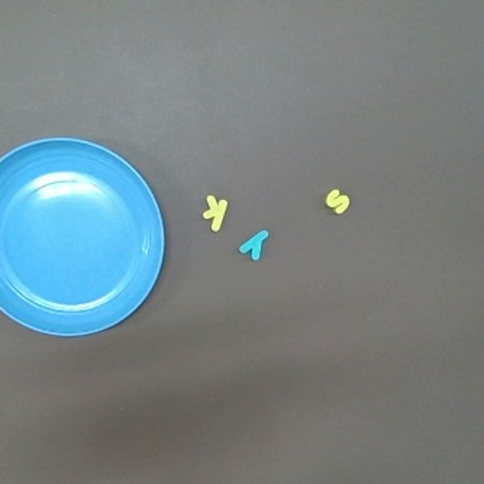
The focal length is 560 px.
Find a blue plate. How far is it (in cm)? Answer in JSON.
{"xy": [64, 223], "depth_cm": 57.9}
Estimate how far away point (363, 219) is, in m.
0.60
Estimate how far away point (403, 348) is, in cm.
63.6
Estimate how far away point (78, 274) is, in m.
0.59
